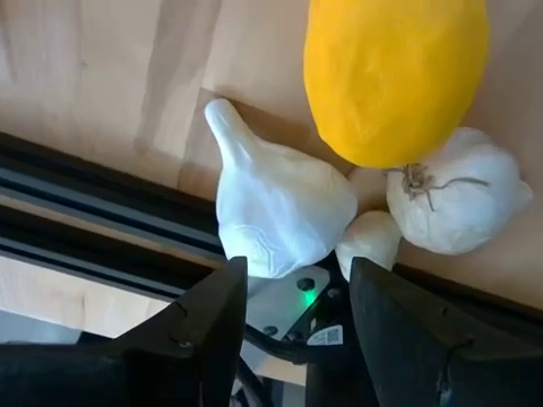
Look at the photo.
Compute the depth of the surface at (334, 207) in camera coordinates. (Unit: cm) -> 14 cm
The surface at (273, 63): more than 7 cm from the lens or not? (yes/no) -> Yes
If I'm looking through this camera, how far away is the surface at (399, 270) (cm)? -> 21 cm
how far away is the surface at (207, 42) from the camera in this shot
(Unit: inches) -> 5 in
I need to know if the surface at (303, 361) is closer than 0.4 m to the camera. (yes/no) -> Yes
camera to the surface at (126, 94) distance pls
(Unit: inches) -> 6 in
